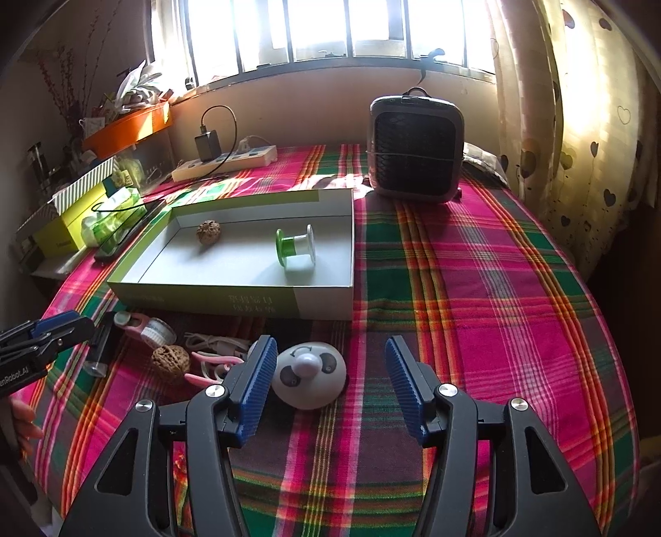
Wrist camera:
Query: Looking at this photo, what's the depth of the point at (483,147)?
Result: 490 mm
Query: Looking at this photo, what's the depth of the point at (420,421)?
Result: 66 mm
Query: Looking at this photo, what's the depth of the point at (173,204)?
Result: 383 mm
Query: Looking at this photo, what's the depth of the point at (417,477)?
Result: 99 mm
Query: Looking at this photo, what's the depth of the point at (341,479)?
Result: 104 mm
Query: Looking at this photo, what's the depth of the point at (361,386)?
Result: 145 mm
